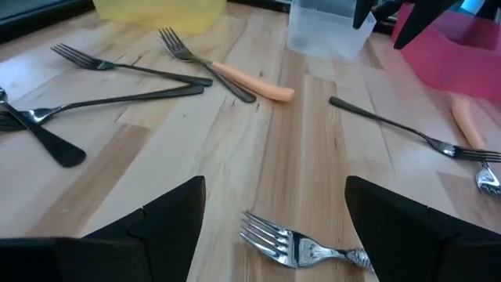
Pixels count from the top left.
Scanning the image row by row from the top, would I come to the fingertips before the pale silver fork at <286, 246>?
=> Yep.
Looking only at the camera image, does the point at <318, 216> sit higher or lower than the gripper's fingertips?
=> The point at <318, 216> is lower in the camera image.
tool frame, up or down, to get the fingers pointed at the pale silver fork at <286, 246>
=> Shift down.
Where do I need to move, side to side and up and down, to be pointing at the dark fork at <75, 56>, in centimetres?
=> The move is 21.3cm left and 5.1cm up.
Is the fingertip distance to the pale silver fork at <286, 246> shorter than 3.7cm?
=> nope
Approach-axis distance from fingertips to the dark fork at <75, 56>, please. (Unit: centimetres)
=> 20.5cm more.
